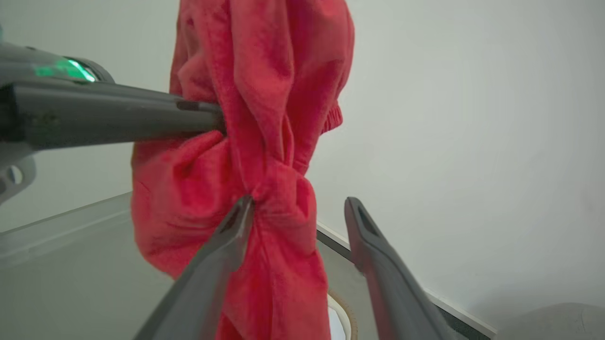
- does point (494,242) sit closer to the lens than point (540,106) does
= No.
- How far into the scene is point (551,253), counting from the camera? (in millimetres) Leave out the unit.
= 423
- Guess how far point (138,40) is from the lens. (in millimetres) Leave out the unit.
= 604
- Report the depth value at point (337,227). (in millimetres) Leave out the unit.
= 762
